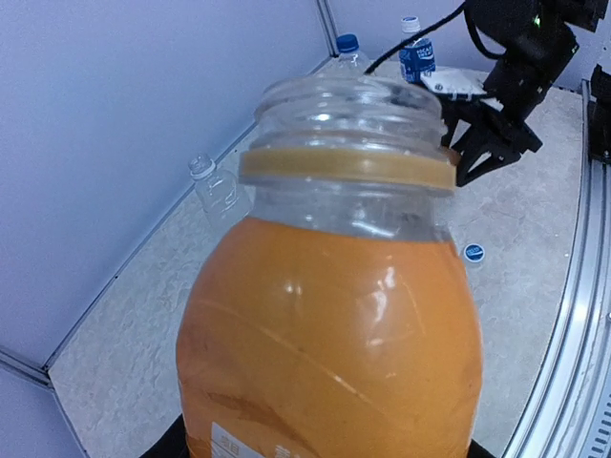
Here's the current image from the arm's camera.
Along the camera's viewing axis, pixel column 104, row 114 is 524 mm out.
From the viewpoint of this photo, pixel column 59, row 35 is 398 mm away.
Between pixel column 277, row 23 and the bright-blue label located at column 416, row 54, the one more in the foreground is the bright-blue label located at column 416, row 54.
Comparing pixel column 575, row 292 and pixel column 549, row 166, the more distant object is pixel column 549, row 166.
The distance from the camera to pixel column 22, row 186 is 436 mm.
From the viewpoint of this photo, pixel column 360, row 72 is 444 mm away.
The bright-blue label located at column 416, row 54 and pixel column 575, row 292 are 441 mm apart.
